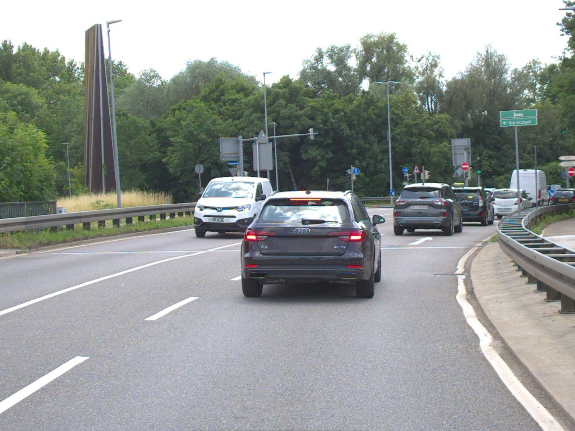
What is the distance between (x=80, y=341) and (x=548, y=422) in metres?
5.56

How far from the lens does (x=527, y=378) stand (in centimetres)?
971

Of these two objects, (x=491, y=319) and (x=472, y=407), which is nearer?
(x=472, y=407)

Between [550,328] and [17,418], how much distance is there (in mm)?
6144

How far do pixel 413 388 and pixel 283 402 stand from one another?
1.16m

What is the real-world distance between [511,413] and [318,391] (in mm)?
1610

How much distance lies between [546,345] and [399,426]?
3.65 meters

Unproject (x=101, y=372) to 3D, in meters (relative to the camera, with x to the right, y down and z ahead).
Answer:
(-1.51, 1.27, 10.01)

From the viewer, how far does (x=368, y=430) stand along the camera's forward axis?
7.77 meters

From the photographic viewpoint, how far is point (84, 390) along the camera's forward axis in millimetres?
9074

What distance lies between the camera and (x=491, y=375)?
988cm

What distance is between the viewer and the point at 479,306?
15.3 metres

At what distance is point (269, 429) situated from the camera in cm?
766

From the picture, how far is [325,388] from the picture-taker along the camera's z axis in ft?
30.6

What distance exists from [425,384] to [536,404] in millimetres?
1197

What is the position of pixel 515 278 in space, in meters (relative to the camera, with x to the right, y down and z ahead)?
(3.45, 0.94, 18.69)

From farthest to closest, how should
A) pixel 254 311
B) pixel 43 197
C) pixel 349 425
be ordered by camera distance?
pixel 43 197
pixel 254 311
pixel 349 425

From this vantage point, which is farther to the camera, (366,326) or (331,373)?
(366,326)

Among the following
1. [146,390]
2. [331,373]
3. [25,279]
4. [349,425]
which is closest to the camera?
[349,425]

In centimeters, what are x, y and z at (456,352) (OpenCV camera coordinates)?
(157, 126, 1138)

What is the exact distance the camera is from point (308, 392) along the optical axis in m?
9.11

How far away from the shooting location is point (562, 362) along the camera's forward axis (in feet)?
32.8

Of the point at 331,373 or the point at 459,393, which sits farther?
the point at 331,373
